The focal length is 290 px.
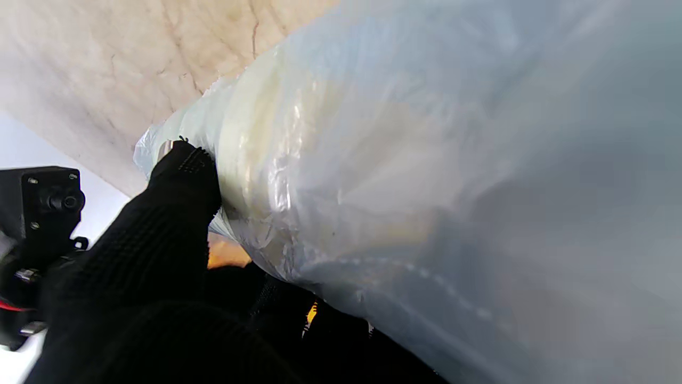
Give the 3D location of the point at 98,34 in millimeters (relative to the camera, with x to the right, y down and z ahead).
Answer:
(-161, -114, 196)

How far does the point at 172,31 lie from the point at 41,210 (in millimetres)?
134

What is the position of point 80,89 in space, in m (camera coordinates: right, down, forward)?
(-0.261, -0.115, 0.295)

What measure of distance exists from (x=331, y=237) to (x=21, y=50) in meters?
0.410

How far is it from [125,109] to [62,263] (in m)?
0.165

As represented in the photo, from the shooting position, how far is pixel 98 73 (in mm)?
246

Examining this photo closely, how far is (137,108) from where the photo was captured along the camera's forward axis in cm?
26.6

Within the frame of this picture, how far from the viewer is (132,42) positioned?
18.6cm

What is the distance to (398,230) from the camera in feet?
0.211

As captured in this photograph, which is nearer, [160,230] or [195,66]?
[160,230]

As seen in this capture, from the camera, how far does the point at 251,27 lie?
0.439 ft

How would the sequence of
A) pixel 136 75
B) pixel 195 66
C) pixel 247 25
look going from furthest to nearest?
pixel 136 75 → pixel 195 66 → pixel 247 25

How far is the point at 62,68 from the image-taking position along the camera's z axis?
27.1 centimetres

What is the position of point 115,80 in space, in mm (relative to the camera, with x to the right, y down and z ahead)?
(-183, -102, 242)

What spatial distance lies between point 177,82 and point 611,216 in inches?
9.17

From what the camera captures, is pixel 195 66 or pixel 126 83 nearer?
pixel 195 66

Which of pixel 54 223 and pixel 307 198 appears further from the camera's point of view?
pixel 54 223

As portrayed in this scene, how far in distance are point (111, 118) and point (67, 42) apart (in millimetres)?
109

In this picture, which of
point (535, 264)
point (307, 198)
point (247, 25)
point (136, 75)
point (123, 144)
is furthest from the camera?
point (123, 144)

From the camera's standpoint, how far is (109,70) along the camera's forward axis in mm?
234

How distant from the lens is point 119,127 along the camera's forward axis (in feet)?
1.094

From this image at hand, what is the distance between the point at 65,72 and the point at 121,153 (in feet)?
0.529

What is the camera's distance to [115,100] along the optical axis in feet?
0.904
